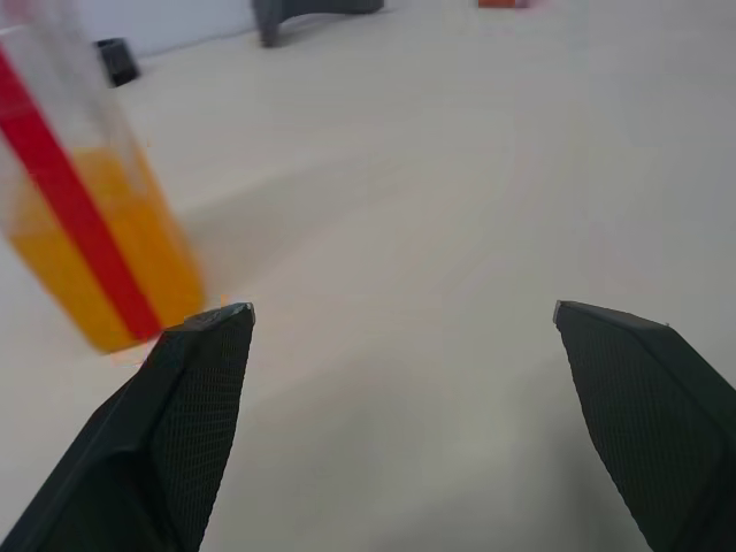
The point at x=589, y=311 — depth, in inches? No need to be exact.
~4 inches
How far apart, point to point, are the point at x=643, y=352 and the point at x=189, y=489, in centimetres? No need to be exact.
~7 centimetres
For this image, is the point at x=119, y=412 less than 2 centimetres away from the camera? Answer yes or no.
no
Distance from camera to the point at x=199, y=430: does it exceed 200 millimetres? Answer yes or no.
no
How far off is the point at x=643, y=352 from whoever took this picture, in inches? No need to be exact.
~3 inches
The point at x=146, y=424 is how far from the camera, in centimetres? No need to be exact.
~6 centimetres
